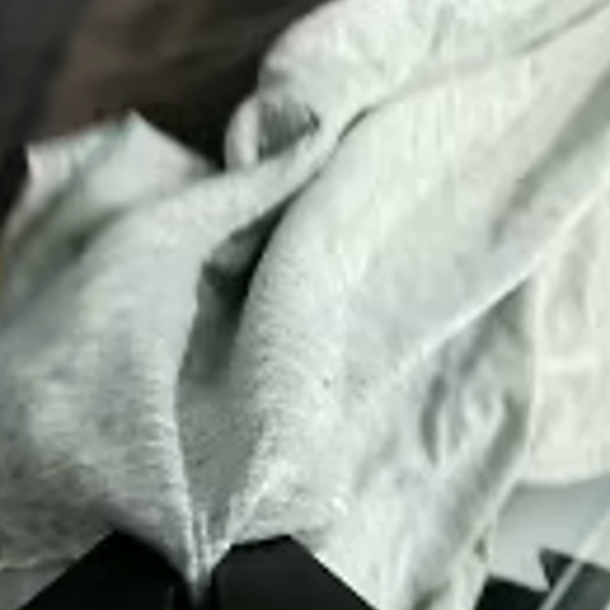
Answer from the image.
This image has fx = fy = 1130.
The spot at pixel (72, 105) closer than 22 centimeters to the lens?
no
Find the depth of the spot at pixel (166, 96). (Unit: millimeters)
That's 326 millimeters.
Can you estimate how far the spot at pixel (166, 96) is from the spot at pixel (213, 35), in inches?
That's roughly 1.1 inches.
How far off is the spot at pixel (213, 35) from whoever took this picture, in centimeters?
I'd say 33.9 centimeters.
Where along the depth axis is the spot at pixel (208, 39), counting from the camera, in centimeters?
That's 33.8 centimeters.
